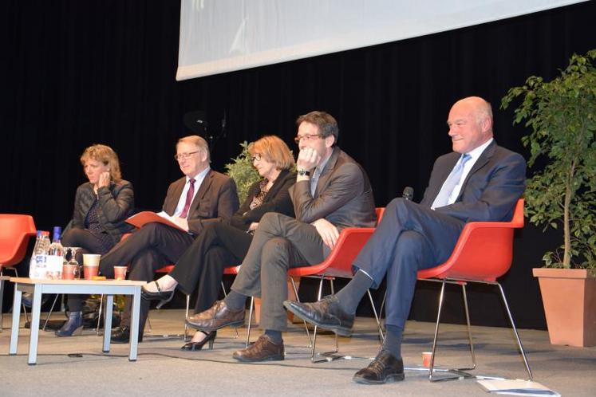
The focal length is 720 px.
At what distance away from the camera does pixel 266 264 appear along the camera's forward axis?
3.24 metres

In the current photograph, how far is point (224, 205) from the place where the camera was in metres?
4.29

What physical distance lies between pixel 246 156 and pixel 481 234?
322cm

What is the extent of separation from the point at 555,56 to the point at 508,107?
48cm

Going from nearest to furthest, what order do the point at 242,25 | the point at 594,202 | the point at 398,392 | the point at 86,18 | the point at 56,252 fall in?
the point at 398,392
the point at 56,252
the point at 594,202
the point at 242,25
the point at 86,18

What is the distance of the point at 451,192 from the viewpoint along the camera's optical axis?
11.1 feet

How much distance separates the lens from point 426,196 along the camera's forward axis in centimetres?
354

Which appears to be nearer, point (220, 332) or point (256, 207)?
point (256, 207)

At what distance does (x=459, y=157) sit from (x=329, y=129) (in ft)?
2.15

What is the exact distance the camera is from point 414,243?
277 cm

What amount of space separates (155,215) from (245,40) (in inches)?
97.4

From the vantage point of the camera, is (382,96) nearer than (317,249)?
No

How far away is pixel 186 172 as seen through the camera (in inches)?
175

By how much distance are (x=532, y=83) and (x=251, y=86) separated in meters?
3.45

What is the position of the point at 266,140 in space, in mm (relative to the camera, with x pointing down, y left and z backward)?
(-351, 189, -4375)

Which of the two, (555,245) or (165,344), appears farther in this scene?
(555,245)

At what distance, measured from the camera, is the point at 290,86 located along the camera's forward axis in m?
6.99

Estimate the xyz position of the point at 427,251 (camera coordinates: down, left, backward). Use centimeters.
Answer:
(21, -51, -286)

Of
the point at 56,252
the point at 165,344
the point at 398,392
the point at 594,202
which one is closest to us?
the point at 398,392

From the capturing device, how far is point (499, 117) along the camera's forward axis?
5.44 meters

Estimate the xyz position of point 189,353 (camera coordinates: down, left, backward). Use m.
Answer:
(0.75, 0.52, -3.47)

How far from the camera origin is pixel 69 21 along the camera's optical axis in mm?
7148

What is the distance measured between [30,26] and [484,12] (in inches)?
173
